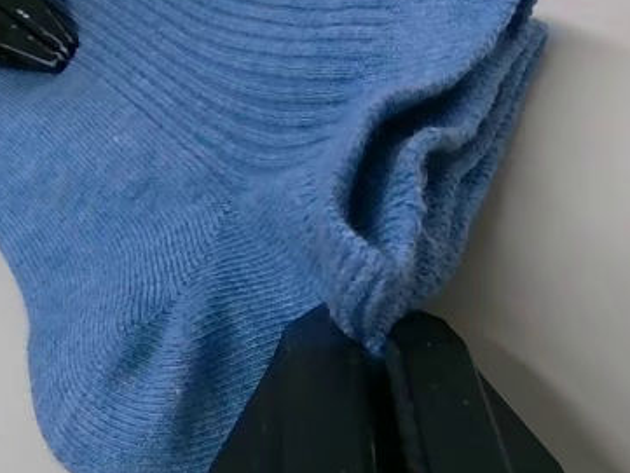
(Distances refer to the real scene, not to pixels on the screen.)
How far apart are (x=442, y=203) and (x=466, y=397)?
3.1 centimetres

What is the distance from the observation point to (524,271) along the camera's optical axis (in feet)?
0.32

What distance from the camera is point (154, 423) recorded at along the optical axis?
10.0 cm

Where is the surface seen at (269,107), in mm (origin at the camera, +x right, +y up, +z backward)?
(-8, 23, -124)

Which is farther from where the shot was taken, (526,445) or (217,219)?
(217,219)

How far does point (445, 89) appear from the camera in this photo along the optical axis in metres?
0.10

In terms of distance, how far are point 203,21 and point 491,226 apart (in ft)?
0.25

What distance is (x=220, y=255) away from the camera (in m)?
0.11

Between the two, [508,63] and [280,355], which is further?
[508,63]

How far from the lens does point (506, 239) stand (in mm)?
100

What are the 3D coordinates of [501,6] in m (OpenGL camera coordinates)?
(0.028, 0.035, -0.104)

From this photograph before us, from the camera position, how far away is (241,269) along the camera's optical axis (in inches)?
4.26

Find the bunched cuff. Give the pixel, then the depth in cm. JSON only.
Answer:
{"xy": [433, 210], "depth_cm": 9.5}

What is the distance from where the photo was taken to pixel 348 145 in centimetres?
9.7

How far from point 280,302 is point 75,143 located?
0.233 feet

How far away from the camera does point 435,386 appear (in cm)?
7.4

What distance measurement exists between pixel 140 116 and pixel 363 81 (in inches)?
2.05

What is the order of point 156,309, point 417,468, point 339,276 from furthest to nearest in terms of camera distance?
point 156,309
point 339,276
point 417,468
